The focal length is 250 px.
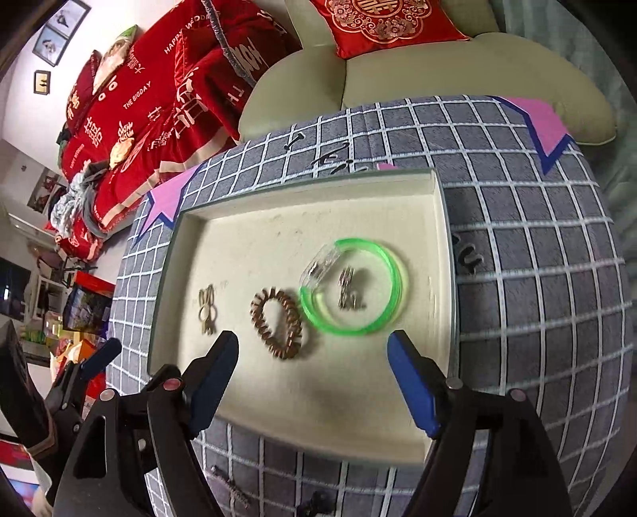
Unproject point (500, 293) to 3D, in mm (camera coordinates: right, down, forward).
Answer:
(142, 16, 146)

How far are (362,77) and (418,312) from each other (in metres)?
0.564

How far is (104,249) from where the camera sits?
1830mm

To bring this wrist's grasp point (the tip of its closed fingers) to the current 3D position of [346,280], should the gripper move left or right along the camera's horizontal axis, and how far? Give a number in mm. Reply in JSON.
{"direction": "right", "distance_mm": 25}

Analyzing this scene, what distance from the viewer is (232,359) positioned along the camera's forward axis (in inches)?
4.26

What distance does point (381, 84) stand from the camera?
40.2 cm

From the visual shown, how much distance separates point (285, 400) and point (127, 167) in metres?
1.341

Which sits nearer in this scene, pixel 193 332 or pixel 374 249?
pixel 374 249

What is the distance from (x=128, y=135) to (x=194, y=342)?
171.2 cm

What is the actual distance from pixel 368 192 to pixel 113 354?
0.292 meters

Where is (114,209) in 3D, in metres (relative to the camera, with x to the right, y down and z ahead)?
(-1.181, -0.374, 1.081)

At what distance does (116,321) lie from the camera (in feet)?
1.124

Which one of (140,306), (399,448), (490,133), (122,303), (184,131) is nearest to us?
(399,448)

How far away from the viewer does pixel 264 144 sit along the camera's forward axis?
30.4 cm

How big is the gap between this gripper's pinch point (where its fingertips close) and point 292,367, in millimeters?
77

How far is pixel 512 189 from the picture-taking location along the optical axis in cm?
15.9

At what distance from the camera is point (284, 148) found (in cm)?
28.3

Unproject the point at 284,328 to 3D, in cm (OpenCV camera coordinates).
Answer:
(-2.4, 4.8, 20.3)

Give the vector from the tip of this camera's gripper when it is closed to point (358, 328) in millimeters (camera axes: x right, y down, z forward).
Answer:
(34, 6, 50)

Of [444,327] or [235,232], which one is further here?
[235,232]

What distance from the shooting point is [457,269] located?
165 millimetres

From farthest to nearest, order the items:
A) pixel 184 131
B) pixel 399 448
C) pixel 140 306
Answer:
pixel 184 131, pixel 140 306, pixel 399 448

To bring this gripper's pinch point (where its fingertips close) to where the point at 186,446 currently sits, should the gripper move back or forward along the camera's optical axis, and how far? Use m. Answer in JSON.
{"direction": "back", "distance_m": 0.081}

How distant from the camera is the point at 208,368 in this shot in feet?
0.277

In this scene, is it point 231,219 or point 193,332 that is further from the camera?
point 231,219

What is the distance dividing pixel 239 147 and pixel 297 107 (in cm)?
19.4

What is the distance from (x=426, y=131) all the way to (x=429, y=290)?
17.2cm
